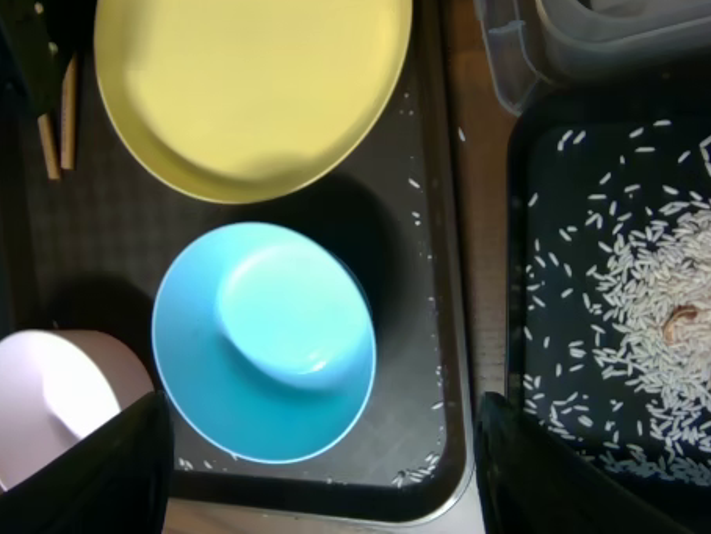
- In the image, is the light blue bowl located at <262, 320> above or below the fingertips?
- In the image, the light blue bowl located at <262, 320> is above the fingertips.
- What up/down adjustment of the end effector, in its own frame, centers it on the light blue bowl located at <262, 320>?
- The up/down offset of the light blue bowl located at <262, 320> from the tool axis, in the gripper frame, is 8.8 cm down.
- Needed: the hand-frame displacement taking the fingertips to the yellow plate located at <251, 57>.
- Go 3.8 cm left, 5.2 cm up and 22.6 cm forward.
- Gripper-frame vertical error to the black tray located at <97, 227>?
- The up/down move of the end effector in its own frame that lines it up with the black tray located at <97, 227> is 5.3 cm down.
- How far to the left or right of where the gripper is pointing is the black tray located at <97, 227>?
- I'd say 14.5 cm left.
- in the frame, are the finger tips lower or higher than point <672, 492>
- In the frame, the finger tips appear higher than point <672, 492>.
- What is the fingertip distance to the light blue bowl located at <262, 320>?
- My estimate: 20.1 cm.
